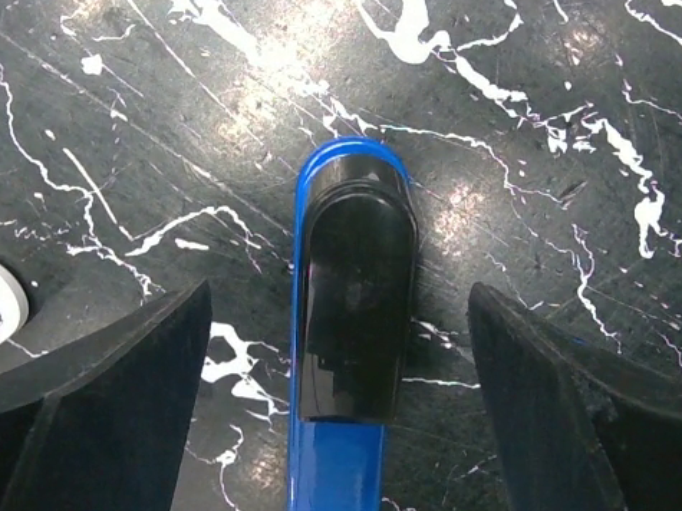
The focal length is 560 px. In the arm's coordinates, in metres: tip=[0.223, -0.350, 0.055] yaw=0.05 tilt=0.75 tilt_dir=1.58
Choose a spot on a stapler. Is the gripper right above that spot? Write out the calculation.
Stapler: at (353, 352)
Going straight down, the gripper lands at: (338, 295)
Offset right in the image ≈ 0.003 m
Offset up in the image ≈ -0.010 m
Image right, in the arm's axes = (cos(yaw), sin(yaw)) = (cos(0.05), sin(0.05)) = (0.999, 0.050)
Image up, in the arm's axes = (-sin(yaw), cos(yaw)) = (-0.050, 0.999)
Move = offset right · image right + offset up · image up = 0.003 · (0.999, 0.050) + (-0.010) · (-0.050, 0.999) = (0.003, -0.010) m
New position = tip + move = (0.223, -0.350) + (0.003, -0.010) = (0.226, -0.360) m
Distance to move = √(0.003² + (-0.010)²) = 0.010 m
Lined up (within 0.02 m)? 0.010 < 0.02, so yes
